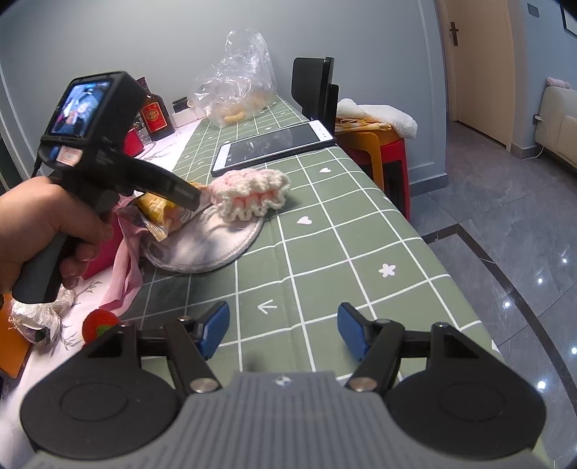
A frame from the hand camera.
Between point x=94, y=141 and point x=309, y=205, the one that comes first in depth is point x=94, y=141.
Looking through the camera, point x=213, y=214 is about 32.0 centimetres away.
The distance of point x=312, y=282 from point x=309, y=205 is about 11.0 centimetres.
Between point x=312, y=282 and point x=345, y=189, the one that comes first in depth is point x=312, y=282.
